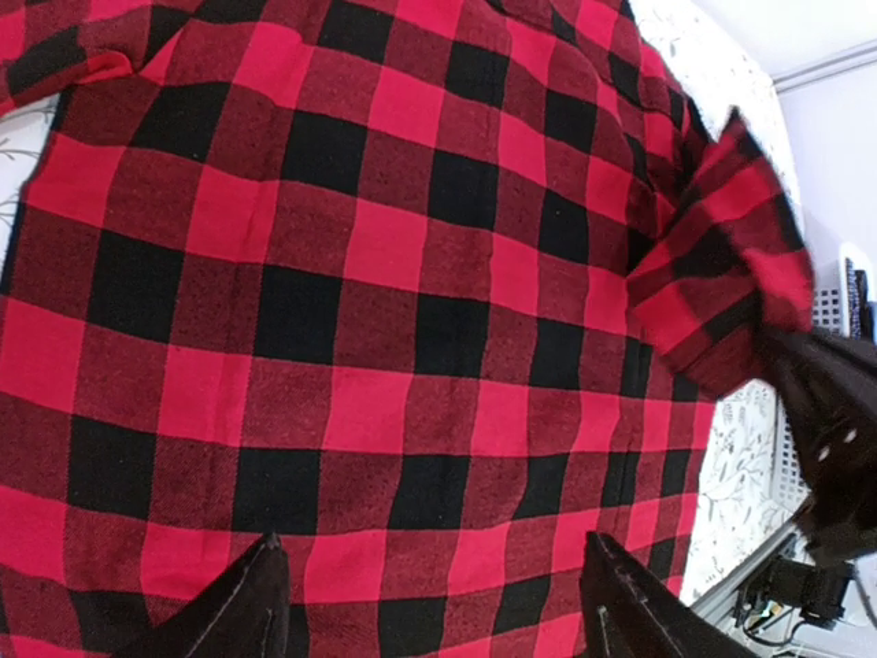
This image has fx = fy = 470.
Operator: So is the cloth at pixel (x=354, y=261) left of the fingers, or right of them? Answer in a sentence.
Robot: To grasp the cloth at pixel (x=354, y=261), the jaws have to slide left.
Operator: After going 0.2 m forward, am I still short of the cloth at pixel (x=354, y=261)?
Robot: no
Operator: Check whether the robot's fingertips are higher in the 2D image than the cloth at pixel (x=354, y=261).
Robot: No.
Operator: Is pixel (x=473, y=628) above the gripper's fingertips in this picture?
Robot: No.
